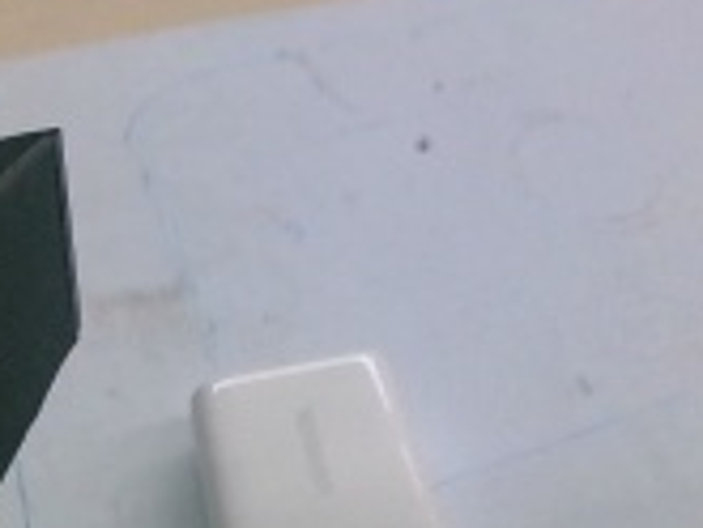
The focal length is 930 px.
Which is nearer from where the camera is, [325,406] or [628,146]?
[325,406]

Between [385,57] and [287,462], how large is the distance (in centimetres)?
18.8

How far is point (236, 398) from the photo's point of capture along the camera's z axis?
0.21 meters

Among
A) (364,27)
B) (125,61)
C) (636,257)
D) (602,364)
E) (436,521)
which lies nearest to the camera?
(436,521)

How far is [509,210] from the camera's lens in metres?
0.29

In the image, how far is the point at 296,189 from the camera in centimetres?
29.5

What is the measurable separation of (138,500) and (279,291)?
0.233ft

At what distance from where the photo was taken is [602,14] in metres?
0.37

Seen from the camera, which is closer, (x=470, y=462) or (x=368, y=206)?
(x=470, y=462)

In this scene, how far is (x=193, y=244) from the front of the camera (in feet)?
0.91

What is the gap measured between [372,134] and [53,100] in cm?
11.2

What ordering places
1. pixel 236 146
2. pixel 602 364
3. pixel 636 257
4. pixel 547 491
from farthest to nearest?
pixel 236 146
pixel 636 257
pixel 602 364
pixel 547 491

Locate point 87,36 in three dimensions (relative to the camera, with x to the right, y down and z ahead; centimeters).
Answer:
(-10.7, -9.2, 36.6)

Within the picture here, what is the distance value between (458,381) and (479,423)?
1.4 cm

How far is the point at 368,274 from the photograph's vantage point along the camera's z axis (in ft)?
0.90

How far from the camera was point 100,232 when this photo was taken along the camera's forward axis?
27.9cm

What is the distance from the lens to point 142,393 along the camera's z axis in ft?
0.80

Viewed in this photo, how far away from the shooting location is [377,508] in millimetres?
195

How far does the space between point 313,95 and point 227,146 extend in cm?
4.0

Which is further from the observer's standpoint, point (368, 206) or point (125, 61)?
point (125, 61)

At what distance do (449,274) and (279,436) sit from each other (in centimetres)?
9.0

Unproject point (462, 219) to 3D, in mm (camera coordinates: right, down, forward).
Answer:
(35, -15, 291)

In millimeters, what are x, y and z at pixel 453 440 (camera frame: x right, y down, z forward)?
(26, 44, 239)
